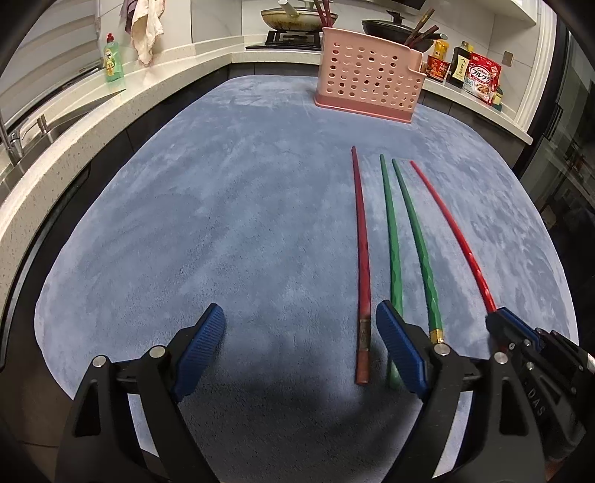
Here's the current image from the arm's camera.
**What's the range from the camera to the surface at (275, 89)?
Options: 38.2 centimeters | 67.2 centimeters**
38.2 centimeters

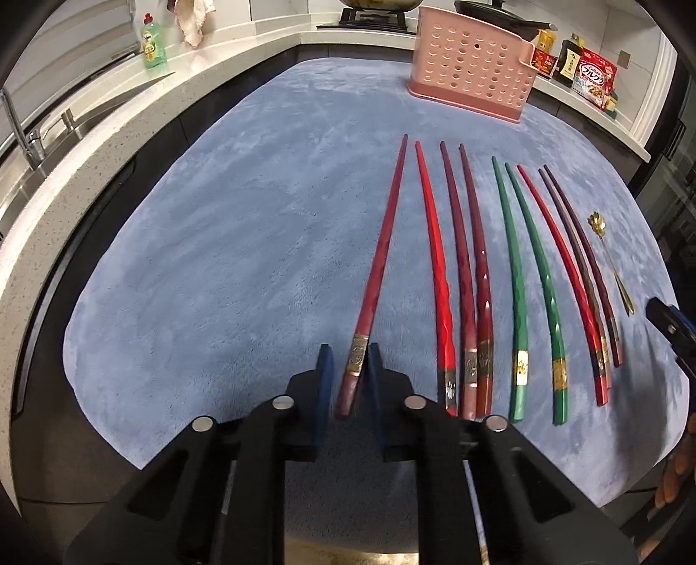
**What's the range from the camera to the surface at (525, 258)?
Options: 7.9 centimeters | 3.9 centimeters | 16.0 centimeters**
16.0 centimeters

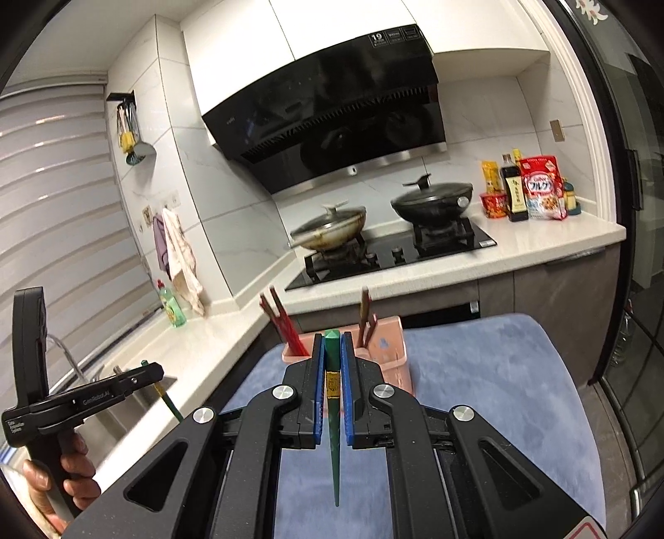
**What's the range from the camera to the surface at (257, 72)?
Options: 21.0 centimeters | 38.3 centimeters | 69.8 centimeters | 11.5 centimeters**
69.8 centimeters

